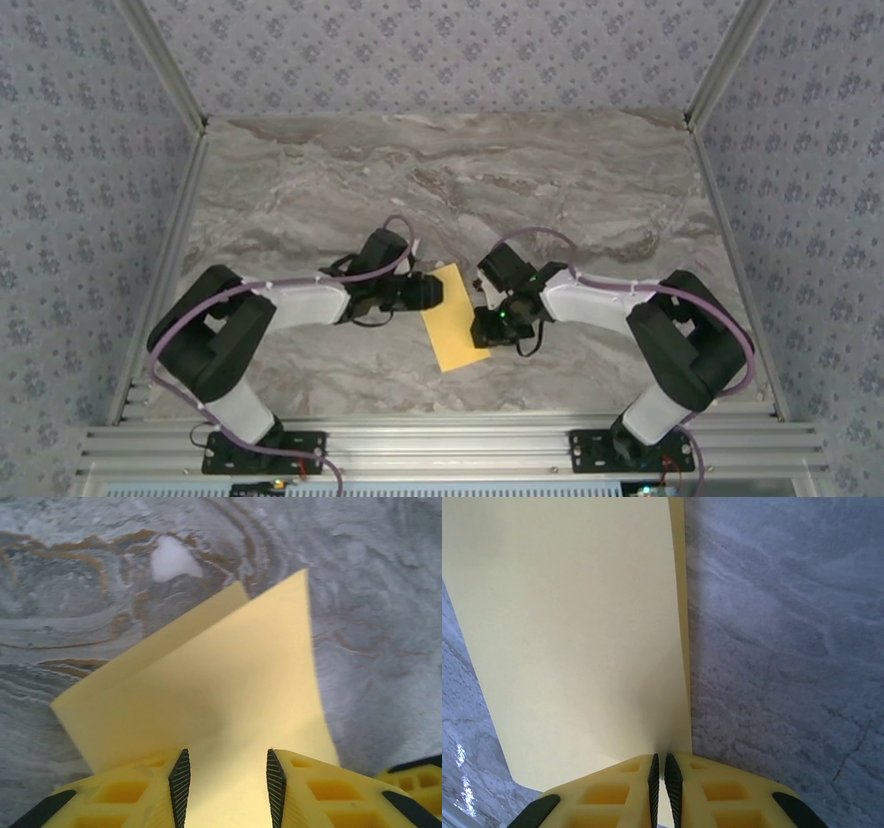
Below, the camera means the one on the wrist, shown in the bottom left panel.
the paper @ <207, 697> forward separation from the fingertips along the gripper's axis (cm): 2.7
